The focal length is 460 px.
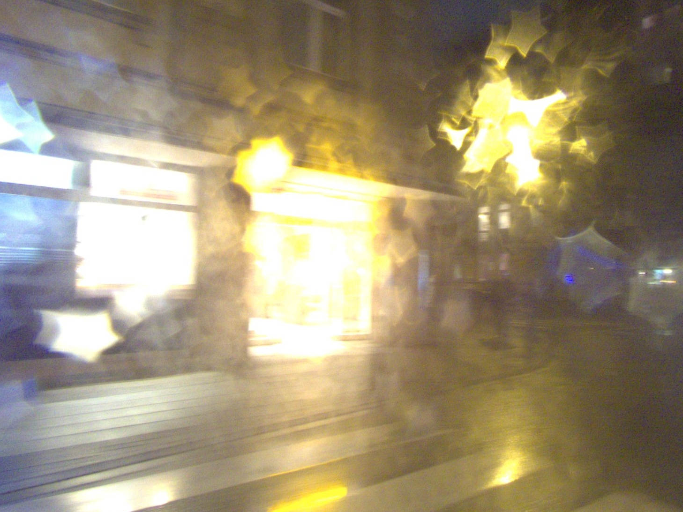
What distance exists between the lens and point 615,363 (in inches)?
313

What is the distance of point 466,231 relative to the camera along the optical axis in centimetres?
3665

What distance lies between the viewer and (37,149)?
243 inches

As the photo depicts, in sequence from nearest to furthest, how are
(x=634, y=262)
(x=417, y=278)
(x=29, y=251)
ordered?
(x=29, y=251) < (x=417, y=278) < (x=634, y=262)

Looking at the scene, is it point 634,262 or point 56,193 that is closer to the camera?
point 56,193

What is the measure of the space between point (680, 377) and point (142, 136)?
8444 mm

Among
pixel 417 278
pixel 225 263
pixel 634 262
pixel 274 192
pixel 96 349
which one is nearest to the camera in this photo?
pixel 96 349

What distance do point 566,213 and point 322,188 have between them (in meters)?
25.8

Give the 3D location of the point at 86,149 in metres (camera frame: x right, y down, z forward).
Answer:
(-3.53, -1.41, 6.52)

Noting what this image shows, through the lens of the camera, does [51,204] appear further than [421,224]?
No

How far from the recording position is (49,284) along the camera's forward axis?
627 cm

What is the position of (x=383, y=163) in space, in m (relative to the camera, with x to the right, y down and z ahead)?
(0.87, -1.84, 9.61)

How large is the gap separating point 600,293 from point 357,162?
24.5 meters

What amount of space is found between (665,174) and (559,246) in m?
7.20

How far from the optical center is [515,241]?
3313 cm

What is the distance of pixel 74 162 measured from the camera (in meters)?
6.53

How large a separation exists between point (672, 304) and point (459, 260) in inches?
621

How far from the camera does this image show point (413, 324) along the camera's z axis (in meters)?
9.83

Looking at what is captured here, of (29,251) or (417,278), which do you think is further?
(417,278)

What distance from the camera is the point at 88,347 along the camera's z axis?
6455mm

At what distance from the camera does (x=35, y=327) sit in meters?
6.14

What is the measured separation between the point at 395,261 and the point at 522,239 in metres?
25.9

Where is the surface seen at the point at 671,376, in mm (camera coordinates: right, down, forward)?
(5122, 1793, 6999)
